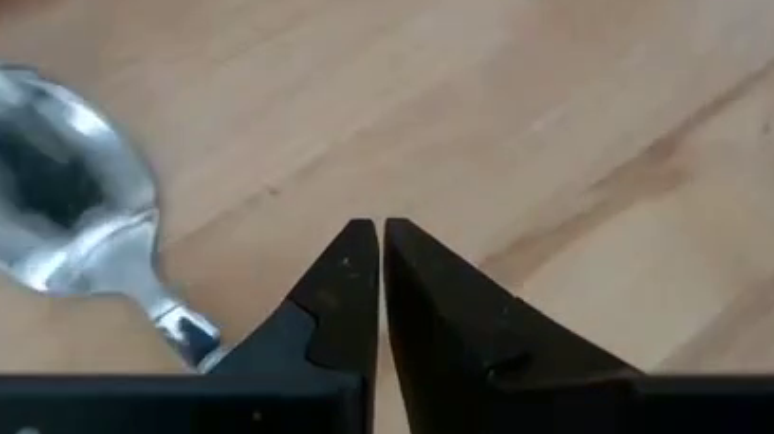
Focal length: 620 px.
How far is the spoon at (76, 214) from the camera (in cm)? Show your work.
Real size ≈ 4.3 cm
Edges: (18, 280), (135, 149)
Size in the image = sqrt((135 - 18)^2 + (280 - 149)^2) = 176 px
Depth = focal length * real size / size in the image = 620 * 4.3 / 176 = 15.1 cm
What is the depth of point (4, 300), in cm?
14.9
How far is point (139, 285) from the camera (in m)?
0.151
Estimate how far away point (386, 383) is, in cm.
15.5
